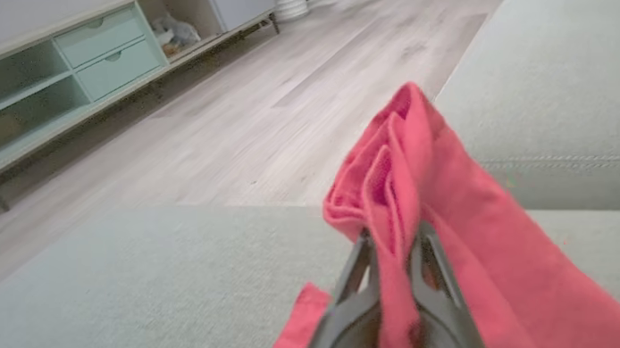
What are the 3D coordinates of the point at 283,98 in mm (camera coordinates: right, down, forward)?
(-104, -316, 1928)

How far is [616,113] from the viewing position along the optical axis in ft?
1.341

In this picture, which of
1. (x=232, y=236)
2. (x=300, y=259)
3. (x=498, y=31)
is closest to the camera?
(x=300, y=259)

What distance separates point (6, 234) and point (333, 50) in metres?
1.557

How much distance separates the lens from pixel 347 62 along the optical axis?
6.813ft

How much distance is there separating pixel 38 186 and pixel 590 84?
2049 mm

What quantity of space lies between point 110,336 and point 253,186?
0.981m

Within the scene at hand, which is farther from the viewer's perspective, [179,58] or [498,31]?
[179,58]

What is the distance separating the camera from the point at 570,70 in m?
0.498

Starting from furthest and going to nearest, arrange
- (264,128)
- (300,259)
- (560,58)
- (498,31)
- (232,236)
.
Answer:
(264,128)
(498,31)
(560,58)
(232,236)
(300,259)

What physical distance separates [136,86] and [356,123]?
1.245 metres

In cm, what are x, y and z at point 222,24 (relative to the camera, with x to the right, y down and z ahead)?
(-47.5, -84.0, 265.8)

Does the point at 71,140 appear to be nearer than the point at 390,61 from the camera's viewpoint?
No

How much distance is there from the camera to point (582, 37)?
1.848 ft

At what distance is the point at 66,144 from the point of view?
2382mm

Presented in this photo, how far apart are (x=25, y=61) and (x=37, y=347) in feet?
6.650

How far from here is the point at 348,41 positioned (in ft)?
7.782

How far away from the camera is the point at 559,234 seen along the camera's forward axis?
0.936 feet

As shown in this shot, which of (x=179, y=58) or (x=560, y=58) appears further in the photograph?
(x=179, y=58)

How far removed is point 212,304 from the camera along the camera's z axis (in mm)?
341

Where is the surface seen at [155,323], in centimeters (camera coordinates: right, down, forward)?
(-11.4, 11.3, 34.7)

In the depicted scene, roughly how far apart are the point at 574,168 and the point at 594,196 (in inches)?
1.36

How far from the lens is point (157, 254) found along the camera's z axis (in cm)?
44.9
